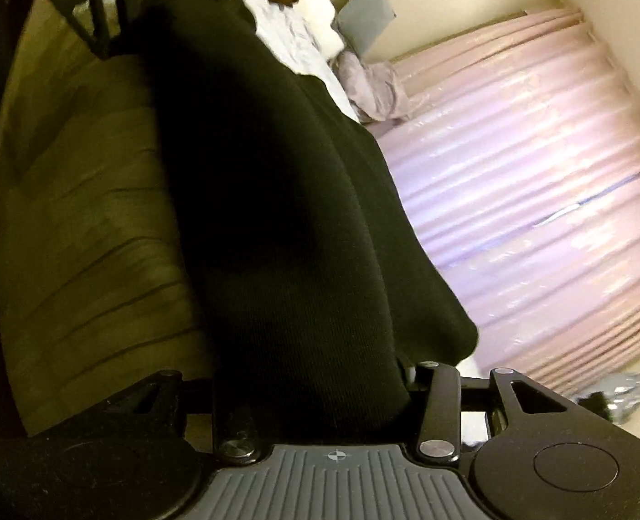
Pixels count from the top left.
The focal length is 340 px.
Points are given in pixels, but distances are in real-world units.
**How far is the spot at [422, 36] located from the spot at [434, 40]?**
5.1 inches

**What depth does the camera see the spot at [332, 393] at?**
3.1 inches

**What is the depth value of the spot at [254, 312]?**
3.4 inches

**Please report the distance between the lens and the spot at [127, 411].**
2.6 inches

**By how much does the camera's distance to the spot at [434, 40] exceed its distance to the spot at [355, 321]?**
72.6 inches

